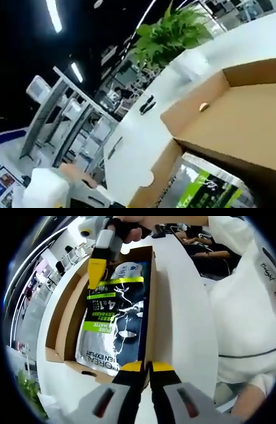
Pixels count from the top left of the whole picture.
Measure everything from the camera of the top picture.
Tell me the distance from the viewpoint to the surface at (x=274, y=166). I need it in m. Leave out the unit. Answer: 0.08
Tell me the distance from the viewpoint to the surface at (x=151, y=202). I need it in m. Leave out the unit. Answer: 0.22
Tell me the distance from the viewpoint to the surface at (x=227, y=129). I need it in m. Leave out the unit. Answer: 0.16
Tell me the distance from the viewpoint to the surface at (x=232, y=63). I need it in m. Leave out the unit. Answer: 0.49
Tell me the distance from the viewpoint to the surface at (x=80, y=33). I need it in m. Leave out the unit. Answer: 3.26
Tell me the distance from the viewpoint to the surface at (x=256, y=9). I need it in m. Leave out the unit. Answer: 2.91
